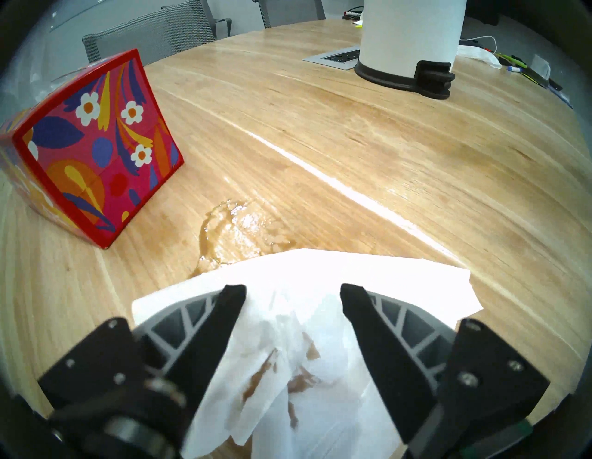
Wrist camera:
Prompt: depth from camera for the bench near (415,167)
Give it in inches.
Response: 8.5 in.

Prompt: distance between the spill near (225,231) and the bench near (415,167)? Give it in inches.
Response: 7.5 in.

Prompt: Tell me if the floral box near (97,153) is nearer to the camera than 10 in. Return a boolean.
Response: True

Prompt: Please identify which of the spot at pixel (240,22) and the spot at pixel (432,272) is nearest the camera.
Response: The spot at pixel (432,272).

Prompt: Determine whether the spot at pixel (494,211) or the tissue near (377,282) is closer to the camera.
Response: The tissue near (377,282).

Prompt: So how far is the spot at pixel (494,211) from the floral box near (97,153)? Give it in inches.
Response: 12.9 in.

